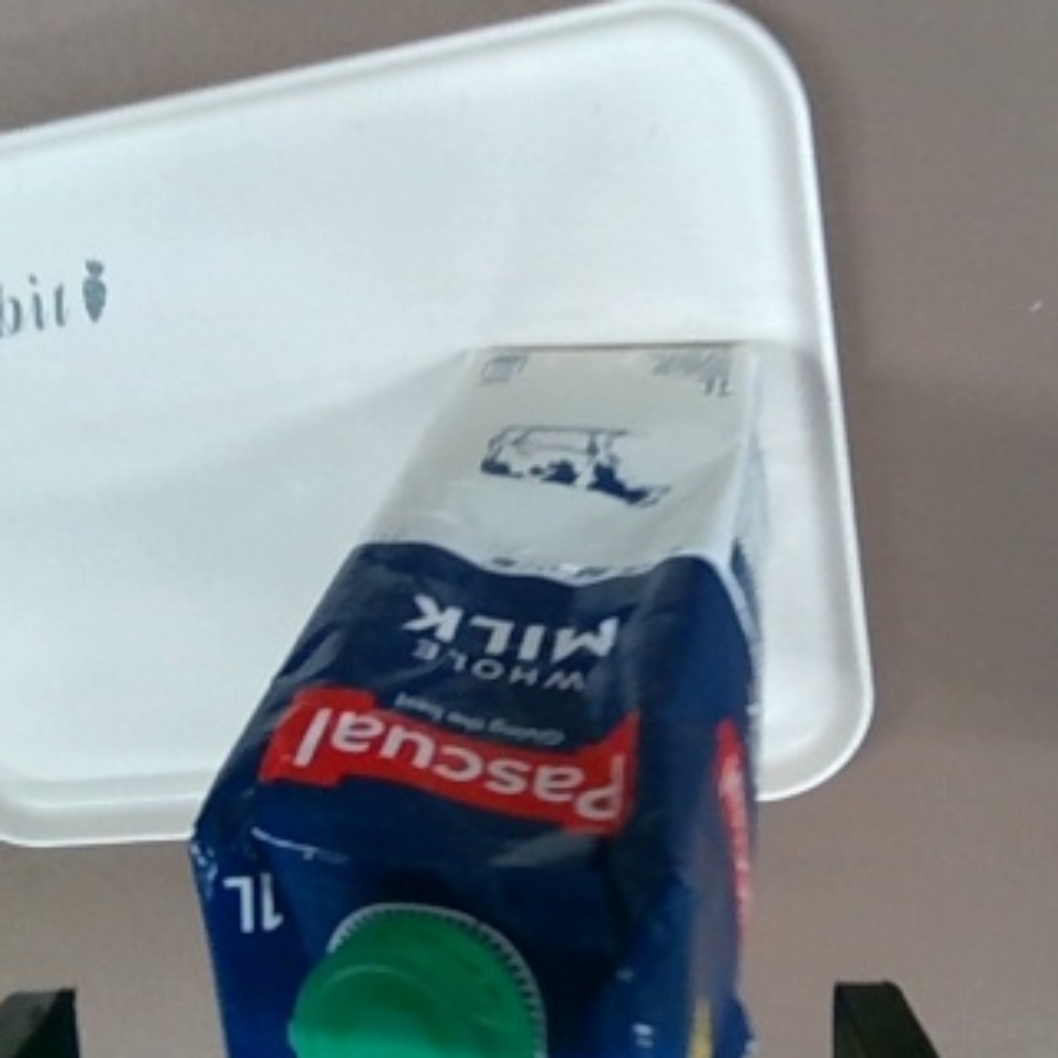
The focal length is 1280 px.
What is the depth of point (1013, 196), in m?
0.302
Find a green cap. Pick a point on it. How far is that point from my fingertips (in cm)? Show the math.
Where the fingertips would meet: at (458, 1006), depth ≈ 16.4 cm
Green cap: at (420, 1046), depth ≈ 15.0 cm
Ahead = object depth - fingertip depth = 15.0 - 16.4 = -1.4 cm
Right of the fingertips ≈ -0.4 cm
Down from the fingertips ≈ 0.0 cm
Straight-line distance = sqrt(ahead^2 + right^2 + down^2) = sqrt((-1.4)^2 + (-0.4)^2 + 0.0^2) = 1.5 cm
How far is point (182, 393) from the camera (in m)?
0.348
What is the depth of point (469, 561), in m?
0.218
